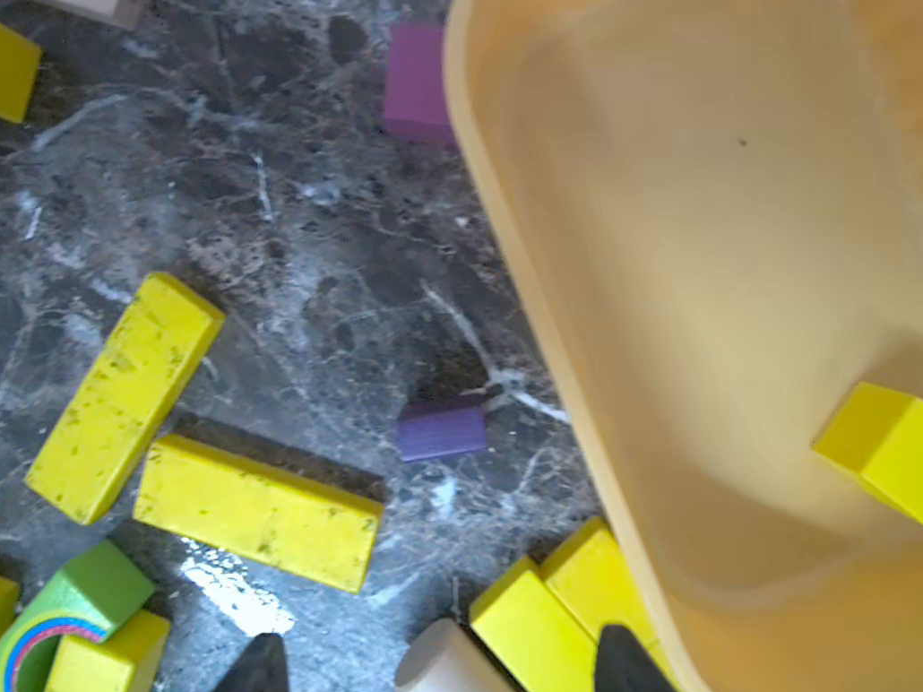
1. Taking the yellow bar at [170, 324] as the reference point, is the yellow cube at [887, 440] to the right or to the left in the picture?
right
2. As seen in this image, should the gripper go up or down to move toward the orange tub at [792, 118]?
up
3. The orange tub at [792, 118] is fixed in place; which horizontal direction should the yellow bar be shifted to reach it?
right
